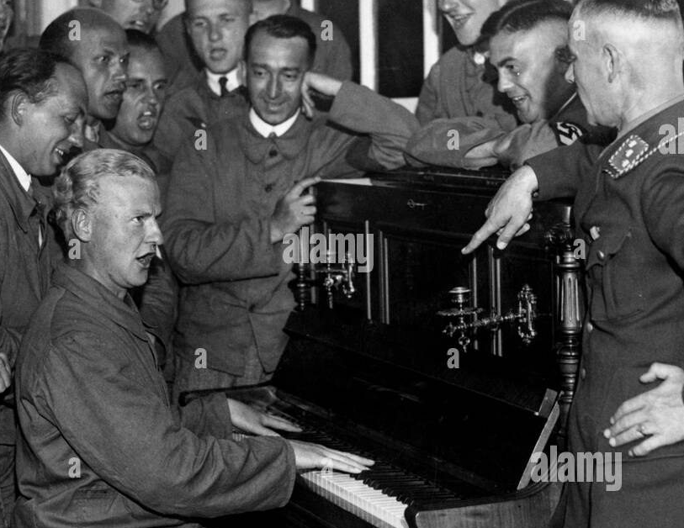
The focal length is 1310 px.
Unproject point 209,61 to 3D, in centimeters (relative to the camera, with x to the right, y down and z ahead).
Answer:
(-51, -77, 503)

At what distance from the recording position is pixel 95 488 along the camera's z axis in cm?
298

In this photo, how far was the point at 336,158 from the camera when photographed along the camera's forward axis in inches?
171

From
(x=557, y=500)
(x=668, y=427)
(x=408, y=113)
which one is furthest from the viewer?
(x=408, y=113)

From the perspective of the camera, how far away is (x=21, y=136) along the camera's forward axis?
369 cm

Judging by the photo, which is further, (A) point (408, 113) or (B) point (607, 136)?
(A) point (408, 113)

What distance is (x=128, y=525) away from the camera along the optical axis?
2.99 meters

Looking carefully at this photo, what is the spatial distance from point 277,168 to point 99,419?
1.60 meters

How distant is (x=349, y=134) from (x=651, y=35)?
6.64 feet

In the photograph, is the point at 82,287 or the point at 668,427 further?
the point at 82,287

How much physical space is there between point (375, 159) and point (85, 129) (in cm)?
93

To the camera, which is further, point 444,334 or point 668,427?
point 444,334

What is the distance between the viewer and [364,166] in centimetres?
425

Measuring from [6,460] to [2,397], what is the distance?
0.20m

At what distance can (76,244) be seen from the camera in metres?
3.13

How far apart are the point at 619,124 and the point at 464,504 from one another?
2.85 feet

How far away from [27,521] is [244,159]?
1699mm

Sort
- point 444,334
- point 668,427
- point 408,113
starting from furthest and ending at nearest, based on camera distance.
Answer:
point 408,113 > point 444,334 > point 668,427

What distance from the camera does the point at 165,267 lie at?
4.49m

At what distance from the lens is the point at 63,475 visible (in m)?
2.95

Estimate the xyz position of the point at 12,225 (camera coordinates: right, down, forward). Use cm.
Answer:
(-90, -10, 357)

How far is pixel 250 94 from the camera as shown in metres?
4.41

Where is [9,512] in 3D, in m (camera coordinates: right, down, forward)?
(-0.92, 0.69, 3.60)
